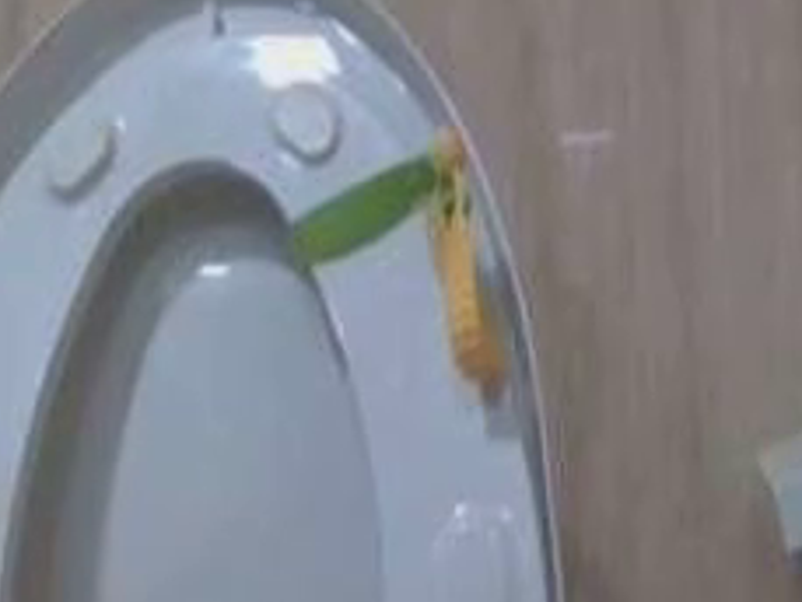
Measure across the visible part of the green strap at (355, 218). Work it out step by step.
Physical size ≈ 8.2 cm
Edges: (298, 253), (436, 170)
Size in pixels = √((436 - 298)² + (253 - 170)²) = 161 px
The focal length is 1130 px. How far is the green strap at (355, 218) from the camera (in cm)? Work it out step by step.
Distance from the camera = focal length × physical size / size in pixels = 1130 × 8.2 / 161 = 57.6 cm
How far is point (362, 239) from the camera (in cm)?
60.2
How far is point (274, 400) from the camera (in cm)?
63.9
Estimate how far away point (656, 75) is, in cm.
89.6
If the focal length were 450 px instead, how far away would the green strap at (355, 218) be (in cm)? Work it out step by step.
Distance from the camera = focal length × physical size / size in pixels = 450 × 8.2 / 161 = 22.9 cm
